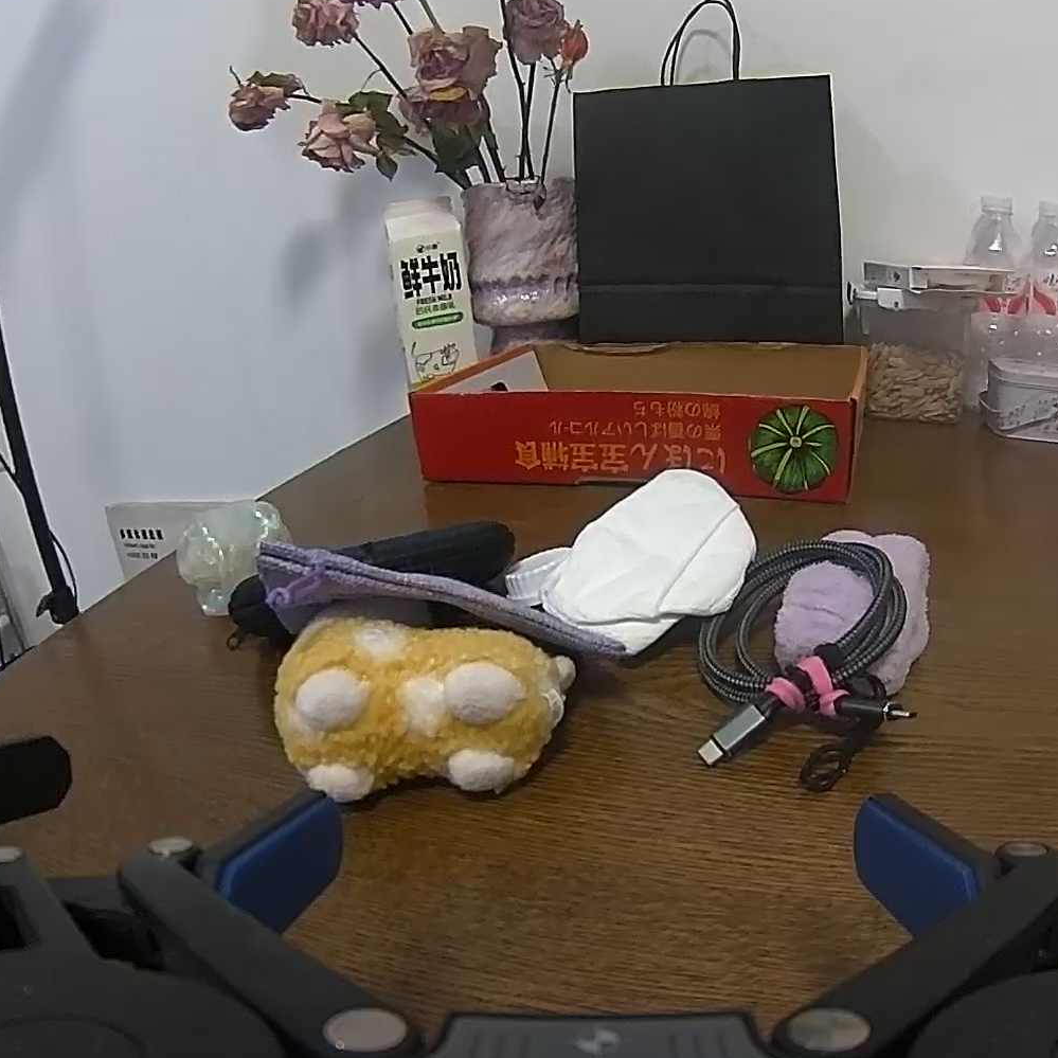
If a spotlight crossed the photo starting at the right edge, would it light the red cardboard box at 766,415 before or after lighting the centre?
before
The arm nudges the yellow-and-white plush toy directly toward the lilac plush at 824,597. In which image direction does the yellow-and-white plush toy move, right or left?
right
If you swept your gaze across the photo from one side edge to the other, which edge, right or left, should you start from to reach the red cardboard box at 766,415 as early as possible?
right
